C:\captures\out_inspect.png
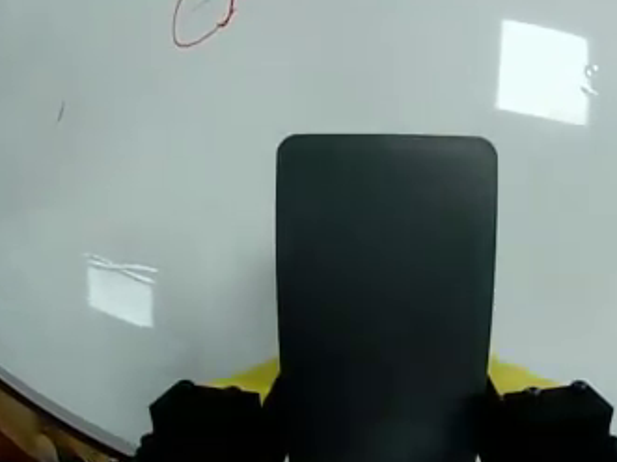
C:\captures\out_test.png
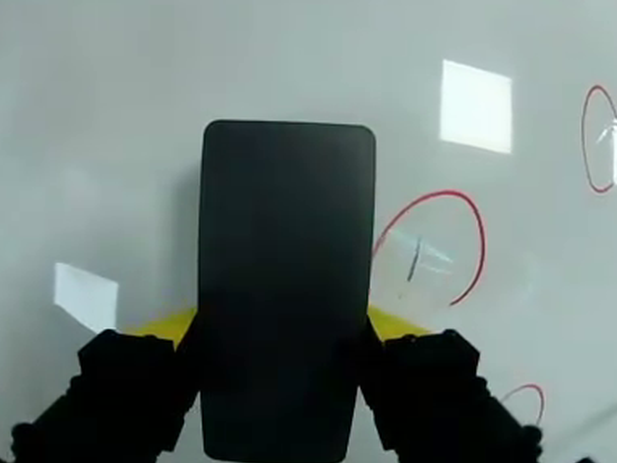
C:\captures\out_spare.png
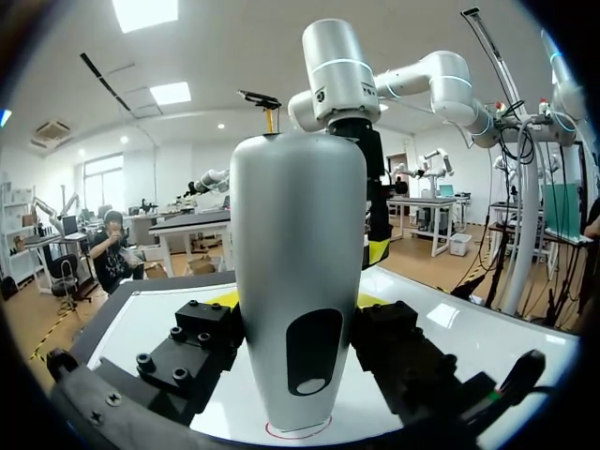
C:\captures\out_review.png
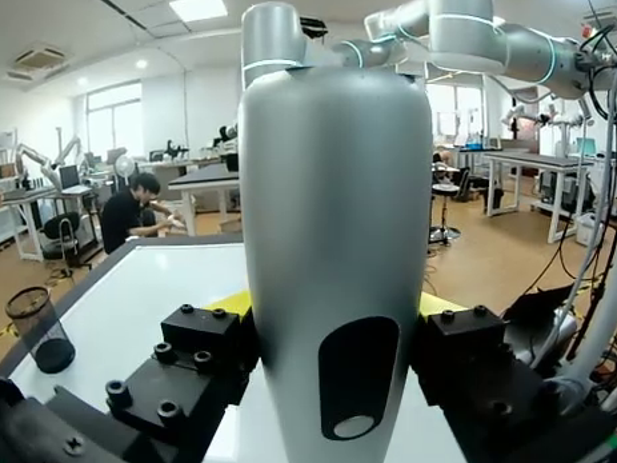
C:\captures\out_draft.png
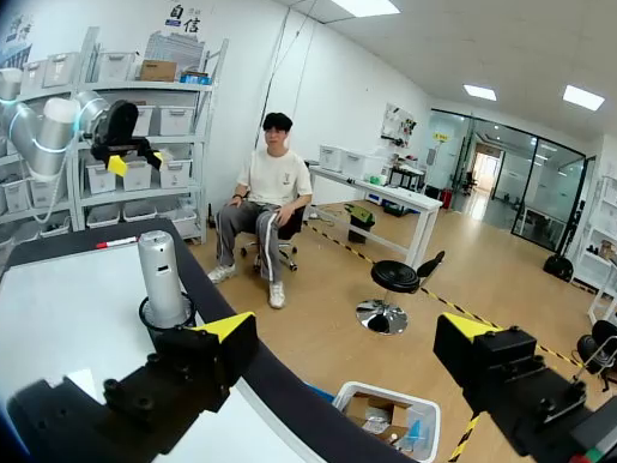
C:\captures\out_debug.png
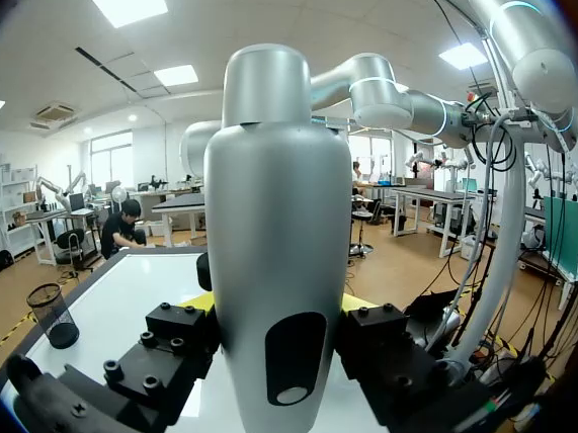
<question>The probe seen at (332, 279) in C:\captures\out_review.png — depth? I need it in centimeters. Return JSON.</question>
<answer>{"value_cm": 7.1}</answer>
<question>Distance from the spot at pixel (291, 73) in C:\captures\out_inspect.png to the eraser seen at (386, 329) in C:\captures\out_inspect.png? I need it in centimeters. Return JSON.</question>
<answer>{"value_cm": 16.1}</answer>
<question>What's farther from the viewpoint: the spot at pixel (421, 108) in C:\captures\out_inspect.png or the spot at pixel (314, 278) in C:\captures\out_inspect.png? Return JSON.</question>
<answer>{"value": "spot at pixel (421, 108) in C:\\captures\\out_inspect.png"}</answer>
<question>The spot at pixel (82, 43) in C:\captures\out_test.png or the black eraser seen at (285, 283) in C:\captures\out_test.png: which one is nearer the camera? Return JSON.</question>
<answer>{"value": "black eraser seen at (285, 283) in C:\\captures\\out_test.png"}</answer>
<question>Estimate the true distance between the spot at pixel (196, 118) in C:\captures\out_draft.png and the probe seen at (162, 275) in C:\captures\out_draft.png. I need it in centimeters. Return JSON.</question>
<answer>{"value_cm": 210.6}</answer>
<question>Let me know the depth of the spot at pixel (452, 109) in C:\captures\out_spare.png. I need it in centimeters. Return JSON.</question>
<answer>{"value_cm": 29.8}</answer>
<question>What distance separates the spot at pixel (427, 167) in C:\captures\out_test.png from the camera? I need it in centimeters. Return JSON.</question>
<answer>{"value_cm": 12.6}</answer>
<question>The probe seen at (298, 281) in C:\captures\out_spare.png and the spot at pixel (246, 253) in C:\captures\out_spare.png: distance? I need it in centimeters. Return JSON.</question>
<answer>{"value_cm": 2.2}</answer>
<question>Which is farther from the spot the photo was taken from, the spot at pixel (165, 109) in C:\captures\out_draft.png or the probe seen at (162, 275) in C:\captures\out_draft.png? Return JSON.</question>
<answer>{"value": "spot at pixel (165, 109) in C:\\captures\\out_draft.png"}</answer>
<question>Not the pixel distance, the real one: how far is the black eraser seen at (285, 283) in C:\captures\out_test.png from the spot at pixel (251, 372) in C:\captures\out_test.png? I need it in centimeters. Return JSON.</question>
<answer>{"value_cm": 2.9}</answer>
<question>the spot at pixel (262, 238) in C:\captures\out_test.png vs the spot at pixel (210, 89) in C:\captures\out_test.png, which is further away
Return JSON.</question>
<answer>{"value": "spot at pixel (210, 89) in C:\\captures\\out_test.png"}</answer>
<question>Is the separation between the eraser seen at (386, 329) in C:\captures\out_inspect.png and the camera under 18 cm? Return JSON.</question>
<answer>{"value": true}</answer>
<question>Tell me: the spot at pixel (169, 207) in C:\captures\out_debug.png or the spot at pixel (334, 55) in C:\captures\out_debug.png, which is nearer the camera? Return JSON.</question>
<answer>{"value": "spot at pixel (169, 207) in C:\\captures\\out_debug.png"}</answer>
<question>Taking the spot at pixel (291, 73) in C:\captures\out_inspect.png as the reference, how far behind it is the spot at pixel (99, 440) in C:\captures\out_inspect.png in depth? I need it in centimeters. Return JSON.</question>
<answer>{"value_cm": 5.2}</answer>
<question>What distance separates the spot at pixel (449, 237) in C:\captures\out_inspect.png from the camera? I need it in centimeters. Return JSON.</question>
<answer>{"value_cm": 7.9}</answer>
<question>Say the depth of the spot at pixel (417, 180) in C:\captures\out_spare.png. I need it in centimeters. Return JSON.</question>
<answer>{"value_cm": 511.2}</answer>
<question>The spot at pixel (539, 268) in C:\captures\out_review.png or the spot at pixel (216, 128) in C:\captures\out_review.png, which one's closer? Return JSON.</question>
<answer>{"value": "spot at pixel (539, 268) in C:\\captures\\out_review.png"}</answer>
